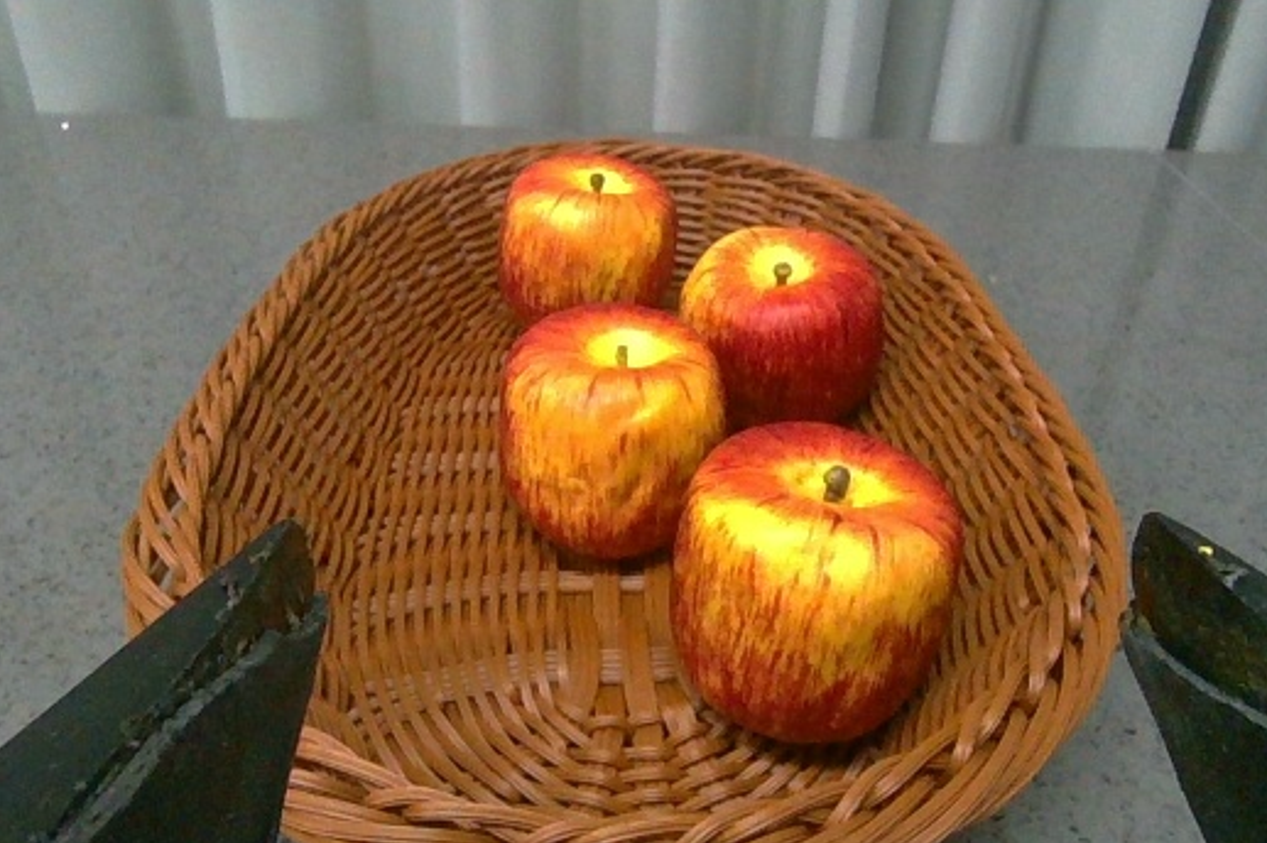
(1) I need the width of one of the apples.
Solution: 63 mm
